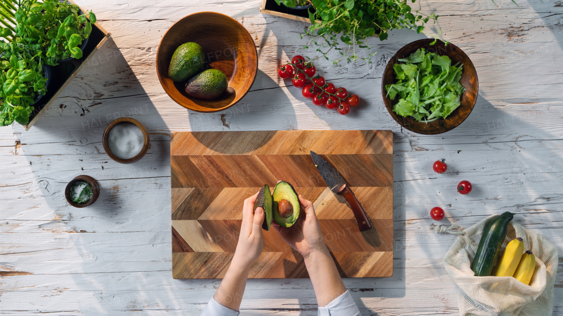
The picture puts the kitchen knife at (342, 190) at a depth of 812 mm.
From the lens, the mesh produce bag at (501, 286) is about 794 mm away.
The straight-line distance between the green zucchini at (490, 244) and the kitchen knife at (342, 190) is 337 mm.
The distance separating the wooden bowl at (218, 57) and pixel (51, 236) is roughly 572 mm.
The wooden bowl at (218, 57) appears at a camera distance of 806 mm.
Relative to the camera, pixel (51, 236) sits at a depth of 866 mm.
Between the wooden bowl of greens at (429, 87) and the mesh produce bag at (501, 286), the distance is 453 mm.
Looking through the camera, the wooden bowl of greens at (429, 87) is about 769 mm away.
